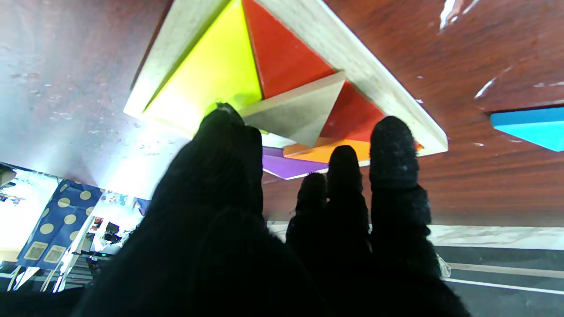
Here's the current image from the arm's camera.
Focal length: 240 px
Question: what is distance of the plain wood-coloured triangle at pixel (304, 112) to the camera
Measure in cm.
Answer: The camera is 11.9cm from the plain wood-coloured triangle at pixel (304, 112).

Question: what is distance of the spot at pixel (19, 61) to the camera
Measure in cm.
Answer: The camera is 14.4cm from the spot at pixel (19, 61).

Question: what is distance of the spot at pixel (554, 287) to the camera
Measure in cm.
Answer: The camera is 30.3cm from the spot at pixel (554, 287).

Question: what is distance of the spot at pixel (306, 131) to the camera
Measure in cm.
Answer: The camera is 12.9cm from the spot at pixel (306, 131).

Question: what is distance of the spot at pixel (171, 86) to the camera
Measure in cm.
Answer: The camera is 12.8cm from the spot at pixel (171, 86).

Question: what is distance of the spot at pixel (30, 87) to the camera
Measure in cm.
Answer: The camera is 17.0cm from the spot at pixel (30, 87).

